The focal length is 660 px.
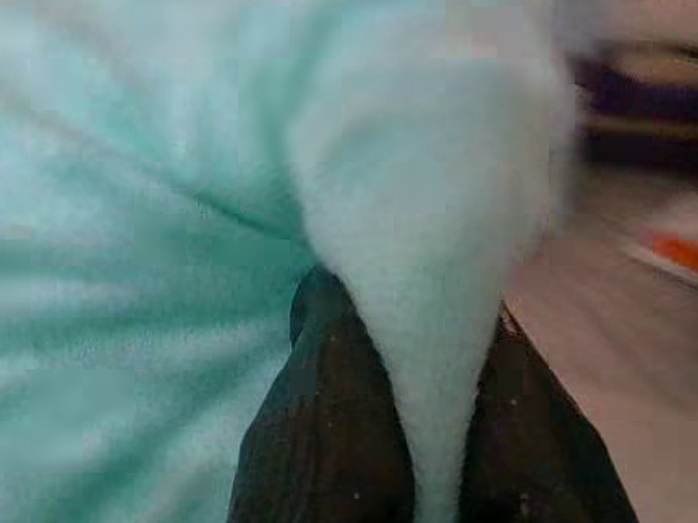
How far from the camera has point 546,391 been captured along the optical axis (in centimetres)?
6.5

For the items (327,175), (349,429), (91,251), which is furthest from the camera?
(91,251)

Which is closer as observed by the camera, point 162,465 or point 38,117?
point 162,465

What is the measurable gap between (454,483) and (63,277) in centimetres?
6.9

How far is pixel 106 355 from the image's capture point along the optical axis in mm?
98

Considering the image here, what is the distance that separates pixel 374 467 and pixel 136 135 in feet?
0.243

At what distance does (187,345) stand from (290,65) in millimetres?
46

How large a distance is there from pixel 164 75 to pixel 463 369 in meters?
0.074

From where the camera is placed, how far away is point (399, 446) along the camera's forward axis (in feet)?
0.200

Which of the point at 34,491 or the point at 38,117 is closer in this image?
the point at 34,491

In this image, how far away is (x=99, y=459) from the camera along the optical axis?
90 mm

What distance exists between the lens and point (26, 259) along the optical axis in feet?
0.336

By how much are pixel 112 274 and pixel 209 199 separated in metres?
0.019

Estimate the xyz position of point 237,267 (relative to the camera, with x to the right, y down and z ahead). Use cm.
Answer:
(-1.8, 0.1, 10.6)

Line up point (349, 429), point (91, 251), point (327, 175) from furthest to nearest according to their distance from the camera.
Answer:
point (91, 251)
point (327, 175)
point (349, 429)

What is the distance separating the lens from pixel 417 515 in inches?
2.45

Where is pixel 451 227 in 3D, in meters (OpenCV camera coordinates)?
(0.010, -0.003, 0.067)

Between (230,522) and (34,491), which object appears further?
(34,491)

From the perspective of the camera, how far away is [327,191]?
79 millimetres

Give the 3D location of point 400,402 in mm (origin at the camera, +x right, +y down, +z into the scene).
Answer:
(5, 14, 64)

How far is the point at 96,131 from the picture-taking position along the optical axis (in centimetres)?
11.2

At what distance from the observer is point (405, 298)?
0.215 feet
